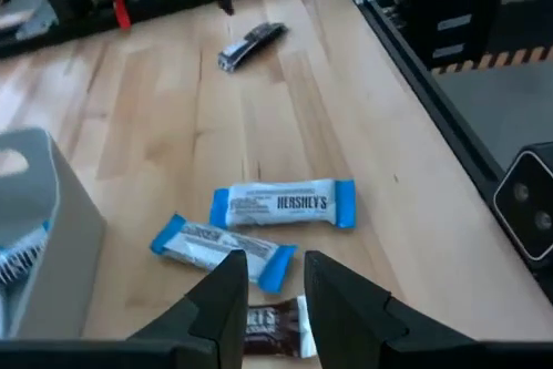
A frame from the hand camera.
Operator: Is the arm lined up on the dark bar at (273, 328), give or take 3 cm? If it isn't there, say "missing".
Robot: no
